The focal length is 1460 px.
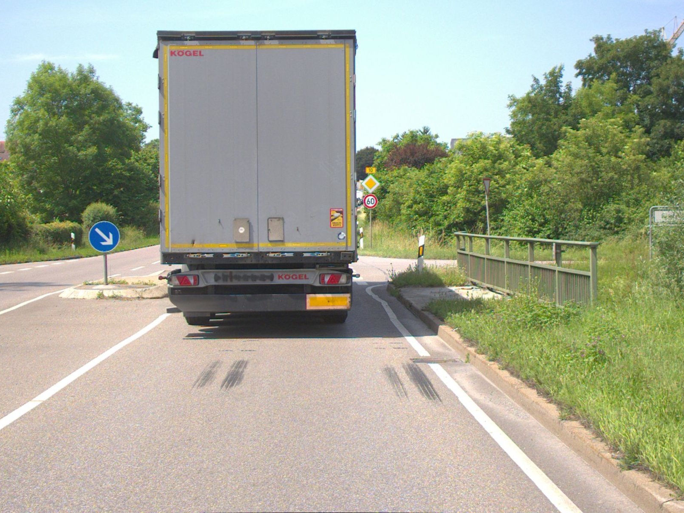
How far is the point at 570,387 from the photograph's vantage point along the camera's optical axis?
455 inches

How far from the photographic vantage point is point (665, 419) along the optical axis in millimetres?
9457

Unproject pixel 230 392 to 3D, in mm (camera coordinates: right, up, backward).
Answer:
(-1014, -1221, -13264)

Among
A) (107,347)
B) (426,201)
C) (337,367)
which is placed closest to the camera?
(337,367)

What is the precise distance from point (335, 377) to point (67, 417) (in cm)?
357

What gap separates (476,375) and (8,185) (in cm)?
4562

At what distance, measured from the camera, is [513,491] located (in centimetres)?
851

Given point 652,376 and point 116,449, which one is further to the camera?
point 652,376

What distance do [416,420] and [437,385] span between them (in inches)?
92.5

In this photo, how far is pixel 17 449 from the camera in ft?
32.1

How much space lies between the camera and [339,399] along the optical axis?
1272cm

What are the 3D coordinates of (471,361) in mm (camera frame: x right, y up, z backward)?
(1425, -1141, -16110)

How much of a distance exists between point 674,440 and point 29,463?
13.2 feet

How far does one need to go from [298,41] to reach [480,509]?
11.2 m

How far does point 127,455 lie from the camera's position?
9700mm

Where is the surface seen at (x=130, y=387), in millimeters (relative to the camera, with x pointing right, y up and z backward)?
(-1977, -1213, -13684)

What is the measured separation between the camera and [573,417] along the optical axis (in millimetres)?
10489

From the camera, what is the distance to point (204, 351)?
17.3 m

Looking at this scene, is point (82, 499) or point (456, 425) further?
point (456, 425)

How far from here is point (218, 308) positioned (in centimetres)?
1832

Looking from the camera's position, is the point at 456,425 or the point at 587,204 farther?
the point at 587,204

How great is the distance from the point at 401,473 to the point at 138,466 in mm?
1656

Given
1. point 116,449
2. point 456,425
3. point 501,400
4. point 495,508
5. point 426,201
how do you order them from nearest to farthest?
1. point 495,508
2. point 116,449
3. point 456,425
4. point 501,400
5. point 426,201
